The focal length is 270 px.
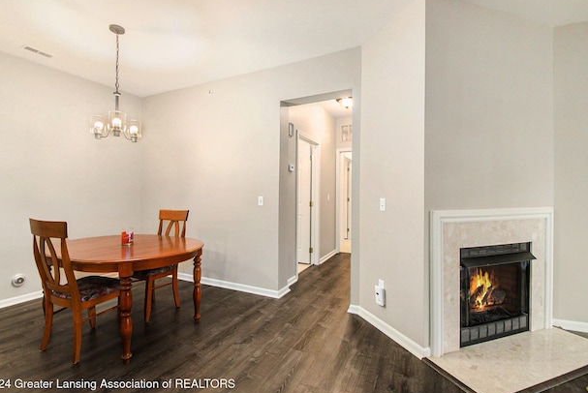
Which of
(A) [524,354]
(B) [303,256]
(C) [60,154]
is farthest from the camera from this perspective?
(B) [303,256]

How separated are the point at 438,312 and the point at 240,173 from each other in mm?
2521

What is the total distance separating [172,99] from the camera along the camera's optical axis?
155 inches

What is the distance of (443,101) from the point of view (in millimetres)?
2032

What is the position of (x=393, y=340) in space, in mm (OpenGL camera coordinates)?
(825, -1188, -2227)

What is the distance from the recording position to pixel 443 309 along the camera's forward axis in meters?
2.03

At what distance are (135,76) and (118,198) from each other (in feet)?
5.63

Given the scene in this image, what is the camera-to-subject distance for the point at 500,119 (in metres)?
2.20

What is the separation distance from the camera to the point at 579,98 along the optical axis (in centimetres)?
237

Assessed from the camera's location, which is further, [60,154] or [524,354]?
[60,154]

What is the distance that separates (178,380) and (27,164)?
3.04 meters

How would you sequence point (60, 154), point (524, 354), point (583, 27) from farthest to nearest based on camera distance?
point (60, 154) > point (583, 27) > point (524, 354)

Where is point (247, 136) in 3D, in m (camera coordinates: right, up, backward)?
(-0.58, 0.75, -3.36)

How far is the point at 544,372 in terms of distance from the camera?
1.81 metres

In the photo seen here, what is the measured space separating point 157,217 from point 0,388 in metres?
2.55

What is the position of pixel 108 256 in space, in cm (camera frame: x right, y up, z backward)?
(-139, -44, -200)

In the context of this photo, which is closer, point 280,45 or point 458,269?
point 458,269

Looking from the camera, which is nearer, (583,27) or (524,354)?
(524,354)

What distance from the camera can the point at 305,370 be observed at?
186 cm

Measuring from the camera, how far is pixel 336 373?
6.00 ft

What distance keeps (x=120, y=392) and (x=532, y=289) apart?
3190 millimetres

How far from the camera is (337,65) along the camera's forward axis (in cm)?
284

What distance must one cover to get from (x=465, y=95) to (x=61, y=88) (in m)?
4.41
